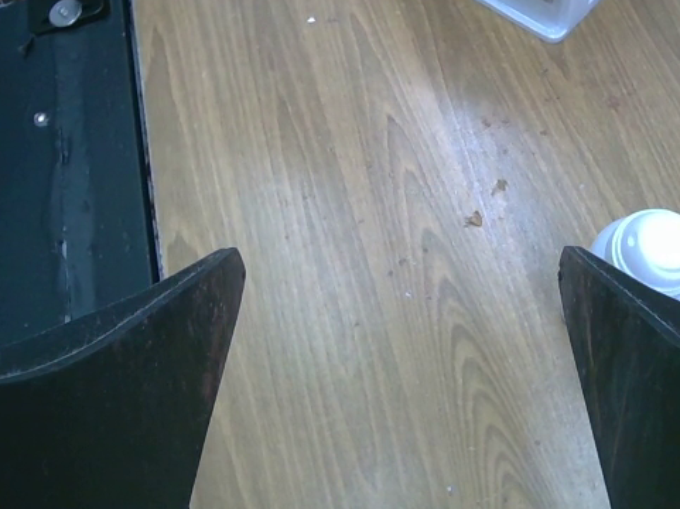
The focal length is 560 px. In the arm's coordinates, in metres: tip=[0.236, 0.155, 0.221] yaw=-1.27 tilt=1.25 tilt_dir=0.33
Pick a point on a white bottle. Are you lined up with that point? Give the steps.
White bottle: at (653, 245)
Going straight down, the gripper lands at: (451, 344)
Error right in the picture ≈ 0.083 m
Error up in the picture ≈ 0.016 m
Picture right, in the arm's axes = (cos(yaw), sin(yaw)) = (cos(-1.27), sin(-1.27)) = (0.296, -0.955)
Picture up, in the arm's axes = (-sin(yaw), cos(yaw)) = (0.955, 0.296)
Move = error right × picture right + error up × picture up = 0.083 × (0.296, -0.955) + 0.016 × (0.955, 0.296) = (0.040, -0.075) m
New position = tip + move = (0.236, 0.155) + (0.040, -0.075) = (0.276, 0.080) m
Length of the move = √(0.040² + (-0.075)²) = 0.085 m
Lined up (within 0.02 m)? 0.085 ≥ 0.02, so no
